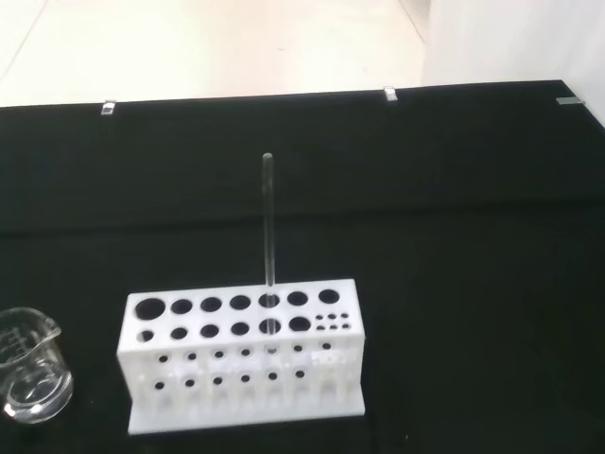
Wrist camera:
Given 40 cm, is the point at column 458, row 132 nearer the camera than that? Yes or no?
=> No
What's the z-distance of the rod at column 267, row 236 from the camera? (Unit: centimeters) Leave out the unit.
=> 53.3
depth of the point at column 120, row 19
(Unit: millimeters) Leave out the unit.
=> 3078
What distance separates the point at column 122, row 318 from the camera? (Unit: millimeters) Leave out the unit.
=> 667
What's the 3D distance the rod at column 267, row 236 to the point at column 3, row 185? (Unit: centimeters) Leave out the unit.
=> 52.0
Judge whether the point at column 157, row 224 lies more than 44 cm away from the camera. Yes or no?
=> Yes
